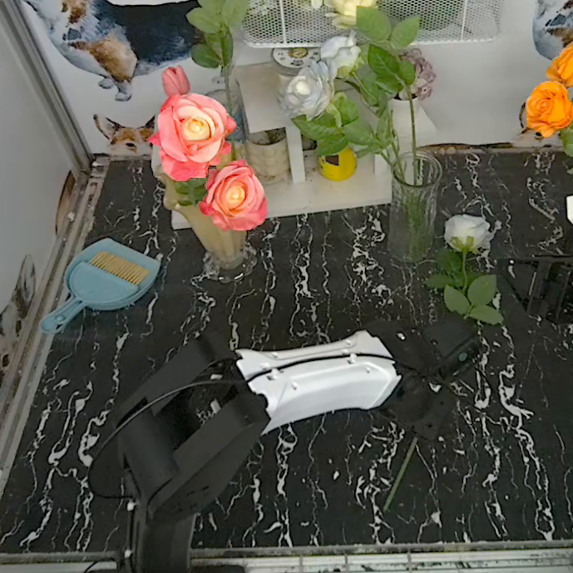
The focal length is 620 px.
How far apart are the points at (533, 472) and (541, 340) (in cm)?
20.6
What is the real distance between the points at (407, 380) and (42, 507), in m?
0.561
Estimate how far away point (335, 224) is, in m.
1.137
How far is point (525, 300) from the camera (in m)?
0.683
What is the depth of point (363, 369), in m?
0.590
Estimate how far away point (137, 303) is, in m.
1.025
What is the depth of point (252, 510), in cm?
82.3
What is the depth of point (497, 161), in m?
1.234
